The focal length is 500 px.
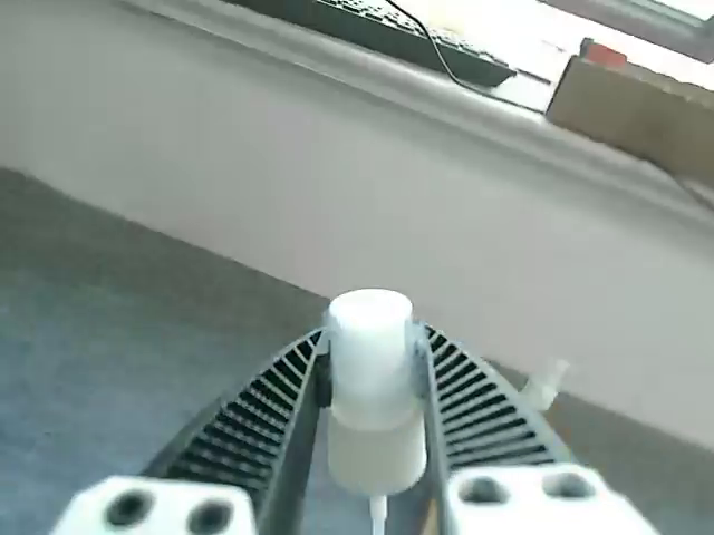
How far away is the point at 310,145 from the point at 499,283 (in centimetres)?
24.0

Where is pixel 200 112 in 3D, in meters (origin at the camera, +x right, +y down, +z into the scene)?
(-0.154, -0.152, 0.498)

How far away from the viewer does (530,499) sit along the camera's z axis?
0.241 ft

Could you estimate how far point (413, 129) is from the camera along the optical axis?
46.6 cm

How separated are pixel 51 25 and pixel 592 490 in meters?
0.587

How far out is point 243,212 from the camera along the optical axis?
1.766 ft

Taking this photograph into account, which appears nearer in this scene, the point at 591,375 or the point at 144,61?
the point at 144,61

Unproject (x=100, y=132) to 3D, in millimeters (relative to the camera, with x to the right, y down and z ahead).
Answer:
(-268, -141, 532)

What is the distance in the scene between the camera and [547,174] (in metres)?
0.463

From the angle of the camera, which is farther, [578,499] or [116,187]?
[116,187]

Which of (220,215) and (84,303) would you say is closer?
(84,303)

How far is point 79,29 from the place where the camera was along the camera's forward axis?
48.2cm

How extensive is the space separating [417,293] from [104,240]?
34.5 centimetres

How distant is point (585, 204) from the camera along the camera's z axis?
1.550ft

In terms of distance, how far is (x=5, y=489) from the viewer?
1.058ft

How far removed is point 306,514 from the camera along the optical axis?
0.370 meters

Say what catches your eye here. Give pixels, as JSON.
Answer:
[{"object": "tube", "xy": [379, 516]}]

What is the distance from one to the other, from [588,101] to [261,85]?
0.285 m
